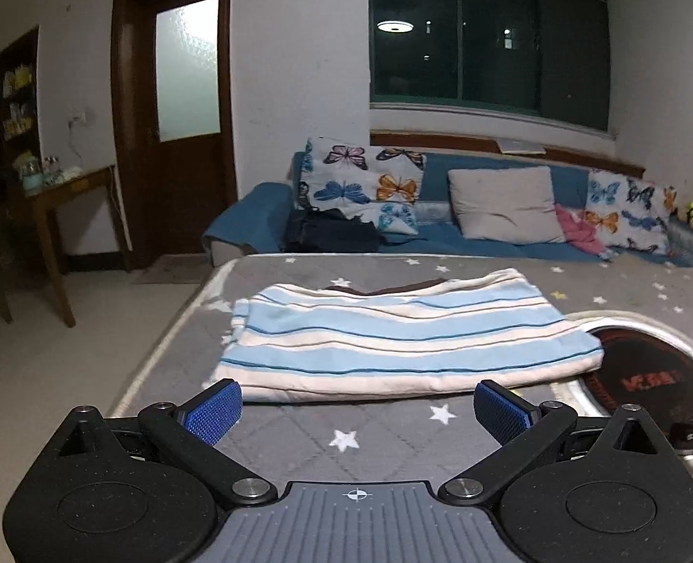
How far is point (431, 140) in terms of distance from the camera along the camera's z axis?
2034mm

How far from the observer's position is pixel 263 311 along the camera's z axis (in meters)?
0.397

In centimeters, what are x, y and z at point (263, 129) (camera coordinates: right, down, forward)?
(-47.8, -87.1, 191.8)

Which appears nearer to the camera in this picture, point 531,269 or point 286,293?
point 286,293

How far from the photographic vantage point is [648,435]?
0.063 meters

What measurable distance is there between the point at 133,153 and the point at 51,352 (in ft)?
4.547

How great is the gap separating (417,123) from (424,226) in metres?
0.967

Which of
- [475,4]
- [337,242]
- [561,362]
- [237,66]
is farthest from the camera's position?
[475,4]

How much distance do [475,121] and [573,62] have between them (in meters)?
1.166

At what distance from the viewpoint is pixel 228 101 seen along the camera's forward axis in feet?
6.042

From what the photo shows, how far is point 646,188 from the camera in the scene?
1579 millimetres

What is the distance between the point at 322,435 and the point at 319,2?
2.138 metres

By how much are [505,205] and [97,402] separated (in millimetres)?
2099

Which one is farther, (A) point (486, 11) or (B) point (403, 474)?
(A) point (486, 11)

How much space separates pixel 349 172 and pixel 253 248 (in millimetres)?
709

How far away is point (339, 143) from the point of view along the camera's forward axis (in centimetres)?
175.1

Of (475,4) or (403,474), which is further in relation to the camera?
(475,4)

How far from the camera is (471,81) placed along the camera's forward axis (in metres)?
2.351

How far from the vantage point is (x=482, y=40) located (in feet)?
7.217

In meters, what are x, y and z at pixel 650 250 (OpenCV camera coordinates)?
(1.722, -0.202, 1.529)

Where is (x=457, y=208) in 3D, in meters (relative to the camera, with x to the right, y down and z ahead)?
(0.573, -0.379, 1.797)

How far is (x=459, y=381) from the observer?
0.313m

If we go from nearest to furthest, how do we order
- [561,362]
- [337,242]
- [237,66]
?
[561,362], [337,242], [237,66]
